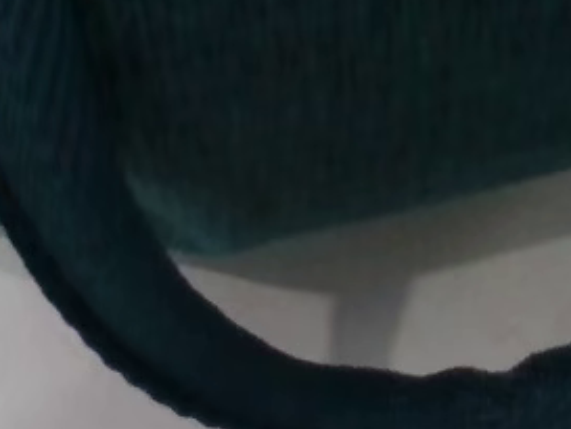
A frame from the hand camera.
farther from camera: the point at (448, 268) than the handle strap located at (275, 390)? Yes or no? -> yes
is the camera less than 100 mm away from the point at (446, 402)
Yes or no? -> no
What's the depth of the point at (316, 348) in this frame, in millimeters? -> Close to 263 mm.
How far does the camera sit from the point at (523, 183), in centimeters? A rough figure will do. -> Depth: 27 cm.
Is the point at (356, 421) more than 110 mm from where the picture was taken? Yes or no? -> yes
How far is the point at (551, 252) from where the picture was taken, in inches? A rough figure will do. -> Somewhere near 10 in.
